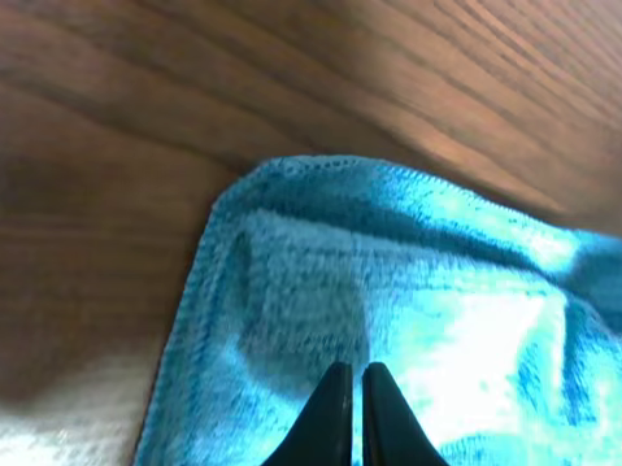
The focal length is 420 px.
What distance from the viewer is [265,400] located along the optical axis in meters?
0.11

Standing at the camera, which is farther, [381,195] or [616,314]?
[616,314]

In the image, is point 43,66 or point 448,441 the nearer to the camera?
point 43,66

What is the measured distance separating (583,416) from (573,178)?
0.11 meters

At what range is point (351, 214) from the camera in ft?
0.41

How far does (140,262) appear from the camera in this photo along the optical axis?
0.10 meters

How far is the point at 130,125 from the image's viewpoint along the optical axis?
96 mm

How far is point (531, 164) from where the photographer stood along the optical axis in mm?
173

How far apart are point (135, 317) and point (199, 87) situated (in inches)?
2.19

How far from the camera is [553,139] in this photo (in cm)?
17.9

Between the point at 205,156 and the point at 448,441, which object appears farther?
the point at 448,441

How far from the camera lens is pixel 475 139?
153mm

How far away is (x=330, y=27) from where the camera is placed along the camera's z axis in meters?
0.12

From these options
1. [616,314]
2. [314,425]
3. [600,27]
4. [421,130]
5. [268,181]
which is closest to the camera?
[314,425]

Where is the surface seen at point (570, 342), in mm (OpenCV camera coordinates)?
(105, 44, 161)

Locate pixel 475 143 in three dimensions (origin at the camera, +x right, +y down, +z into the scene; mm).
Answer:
(62, -34, 153)

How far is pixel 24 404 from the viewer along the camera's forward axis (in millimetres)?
94

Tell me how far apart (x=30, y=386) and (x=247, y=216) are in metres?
0.06

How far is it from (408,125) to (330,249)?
0.05 m

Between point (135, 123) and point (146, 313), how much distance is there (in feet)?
0.14

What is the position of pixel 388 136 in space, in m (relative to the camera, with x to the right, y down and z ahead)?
(0.025, -0.030, 0.132)

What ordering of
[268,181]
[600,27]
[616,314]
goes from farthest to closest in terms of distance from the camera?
[600,27] > [616,314] > [268,181]

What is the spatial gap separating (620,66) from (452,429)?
0.20 metres
